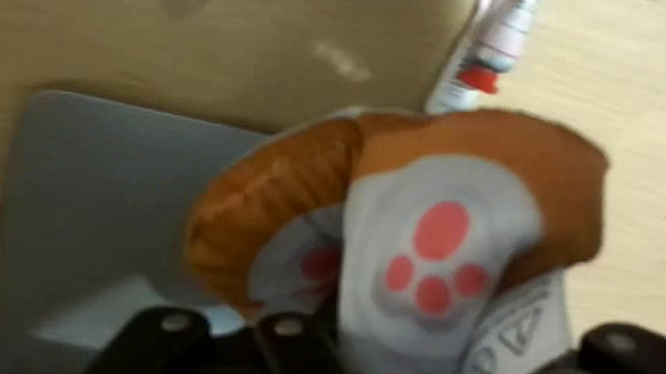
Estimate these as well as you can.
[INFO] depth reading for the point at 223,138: 331 mm
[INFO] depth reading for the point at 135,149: 325 mm
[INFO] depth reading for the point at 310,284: 154 mm
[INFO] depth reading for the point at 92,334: 385 mm
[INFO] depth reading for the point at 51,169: 324 mm
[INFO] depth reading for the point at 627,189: 395 mm
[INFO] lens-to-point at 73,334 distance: 383 mm
